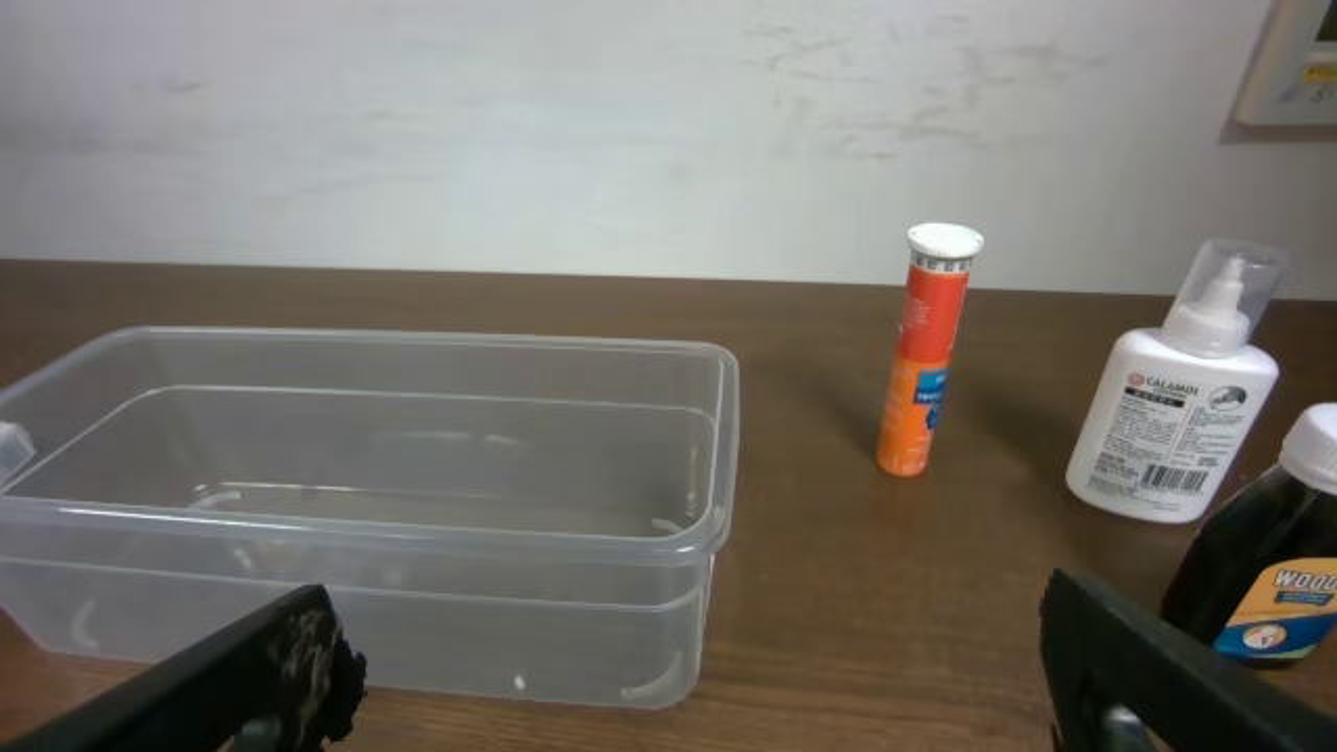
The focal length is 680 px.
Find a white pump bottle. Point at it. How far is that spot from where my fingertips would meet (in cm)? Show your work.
Where the fingertips would meet: pixel (661, 622), depth ~ 9.5 cm
White pump bottle: pixel (1175, 412), depth ~ 30.8 cm
Ahead = object depth - fingertip depth = 30.8 - 9.5 = 21.3 cm
Right of the fingertips ~ 23.5 cm
Down from the fingertips ~ -1.7 cm
Total distance = sqrt(ahead**2 + right**2 + down**2) = sqrt(21.3**2 + 23.5**2 + (-1.7)**2) = 31.8 cm
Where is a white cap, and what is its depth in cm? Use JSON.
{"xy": [1312, 448], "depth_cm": 22.8}
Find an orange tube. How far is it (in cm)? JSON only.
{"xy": [922, 351], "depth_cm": 34.1}
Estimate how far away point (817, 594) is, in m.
0.311
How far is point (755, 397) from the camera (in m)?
0.454
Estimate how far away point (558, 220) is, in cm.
62.5
